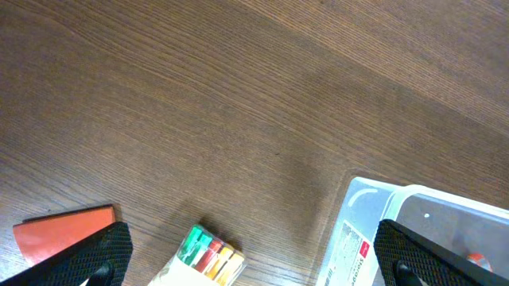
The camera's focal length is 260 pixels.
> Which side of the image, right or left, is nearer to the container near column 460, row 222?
Right.
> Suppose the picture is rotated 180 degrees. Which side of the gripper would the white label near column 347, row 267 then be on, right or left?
Left.
